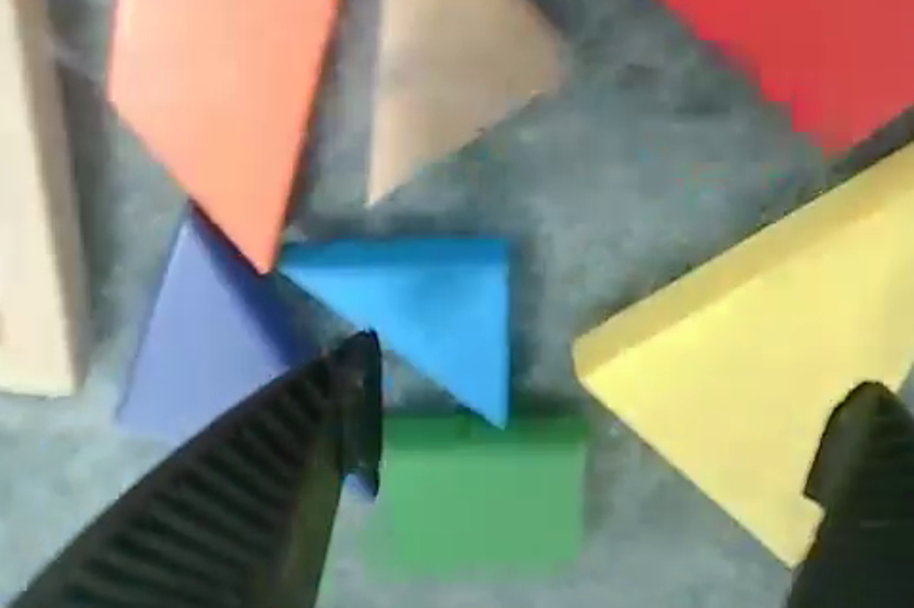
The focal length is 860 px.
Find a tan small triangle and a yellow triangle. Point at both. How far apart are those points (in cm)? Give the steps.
Tan small triangle: at (469, 50), depth ≈ 10.5 cm
Yellow triangle: at (727, 368), depth ≈ 12.8 cm
Gap across the image ≈ 5.8 cm
Depth gap = 12.8 - 10.5 = 2.3 cm
Total distance = sqrt(gap across the image^2 + depth gap^2) = sqrt(5.8^2 + 2.3^2) = 6.2 cm
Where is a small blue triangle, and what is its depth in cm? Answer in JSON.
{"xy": [431, 295], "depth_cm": 12.8}
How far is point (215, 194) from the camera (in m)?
0.12
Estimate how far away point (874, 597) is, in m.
0.08
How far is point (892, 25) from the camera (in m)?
0.10
